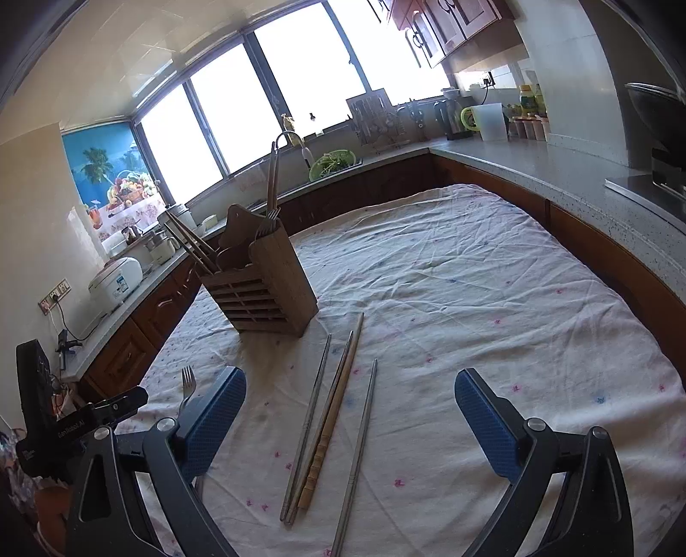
The grey counter at 558,167 — depth? Measure in cm. 38.5 centimeters
From where the camera is, is the fork at 188,384 the more distant one compared to the green colander at 332,163? (yes/no) no
How far do you reckon the fork at 188,384 is from the grey counter at 558,167? Measure in cm. 81.6 centimeters
Camera-to-point at 263,83 range? Measure in cm. 147.0 centimeters
How far away from the viewer does the point at 451,439 sit? Measure in cm. 16.6 centimeters
Please report the distance between the lens and the point at 195,310. Measure in cm. 58.8 centimeters
Please tell me the depth of the point at 197,302 as seen from the camera. Measure in cm. 62.9 centimeters
Depth of the point at 270,85 from the viewer? Measure in cm. 148.7 centimeters
